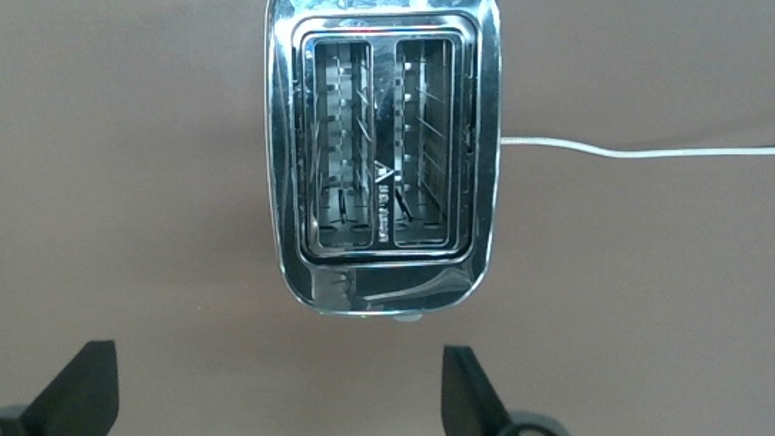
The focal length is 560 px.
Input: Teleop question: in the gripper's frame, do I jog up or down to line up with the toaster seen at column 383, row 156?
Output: up
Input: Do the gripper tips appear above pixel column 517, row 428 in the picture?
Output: yes
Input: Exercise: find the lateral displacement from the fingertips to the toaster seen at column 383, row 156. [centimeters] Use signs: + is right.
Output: +5.5
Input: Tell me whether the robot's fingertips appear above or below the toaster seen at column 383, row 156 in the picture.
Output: below
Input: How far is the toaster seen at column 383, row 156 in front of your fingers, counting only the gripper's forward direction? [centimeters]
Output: 21.0
